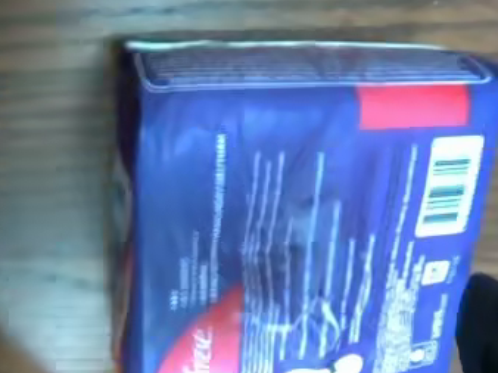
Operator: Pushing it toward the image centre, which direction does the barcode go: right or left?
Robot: left
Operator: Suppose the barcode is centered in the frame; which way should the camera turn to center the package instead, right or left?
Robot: left
